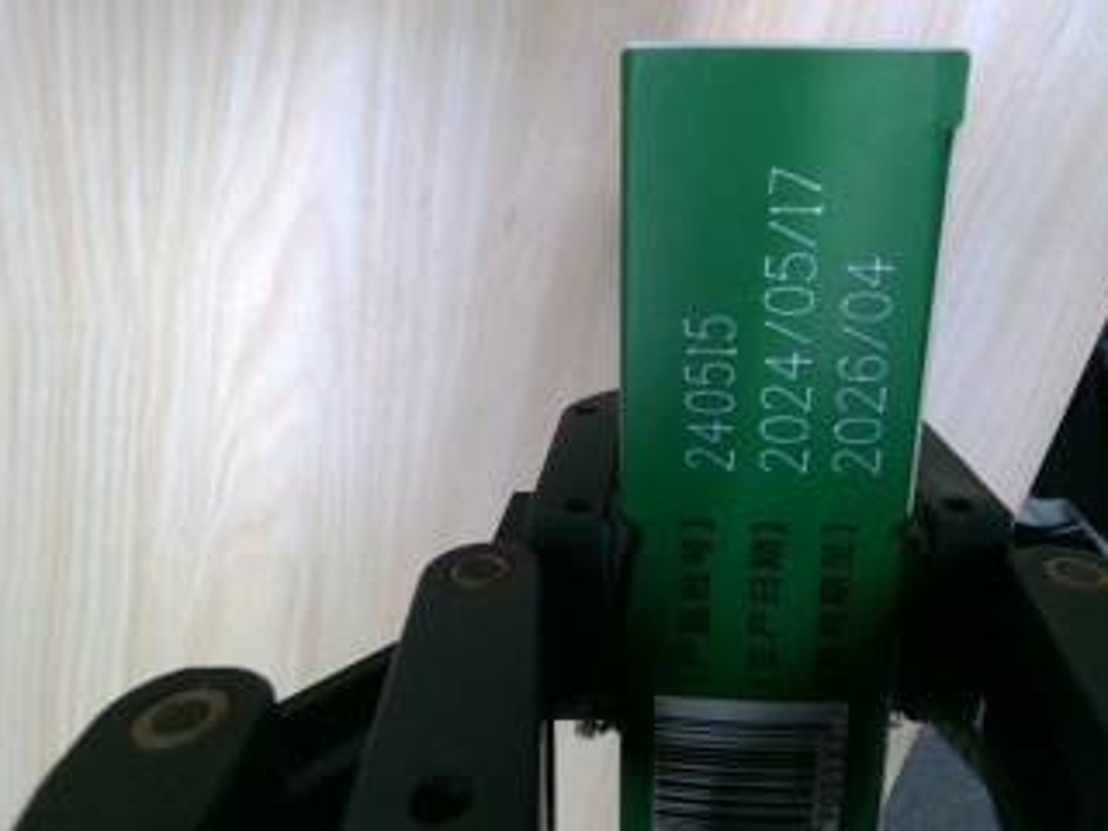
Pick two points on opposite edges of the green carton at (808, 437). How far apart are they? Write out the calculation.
True size ~ 2.9 cm
Opposite edges: (625, 434), (912, 440)
Size in pixels = sqrt((912 - 625)**2 + (440 - 434)**2) = 287 px
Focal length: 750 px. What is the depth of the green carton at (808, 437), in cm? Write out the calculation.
Depth = focal length * true size / size in pixels = 750 * 2.9 / 287 = 7.6 cm
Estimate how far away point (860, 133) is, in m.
0.067
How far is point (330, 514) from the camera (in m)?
0.256
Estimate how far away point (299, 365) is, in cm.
24.0
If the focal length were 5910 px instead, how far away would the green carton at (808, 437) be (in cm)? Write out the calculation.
Depth = focal length * true size / size in pixels = 5910 * 2.9 / 287 = 59.7 cm
